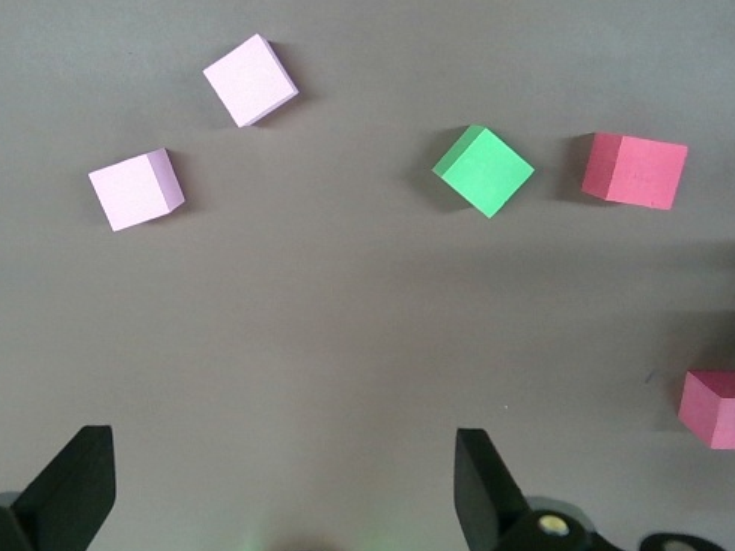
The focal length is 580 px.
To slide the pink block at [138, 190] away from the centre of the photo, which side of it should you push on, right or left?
Right.
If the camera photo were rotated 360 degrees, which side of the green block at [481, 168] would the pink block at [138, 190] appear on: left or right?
Left.
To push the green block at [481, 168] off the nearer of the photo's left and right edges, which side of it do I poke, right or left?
Left.
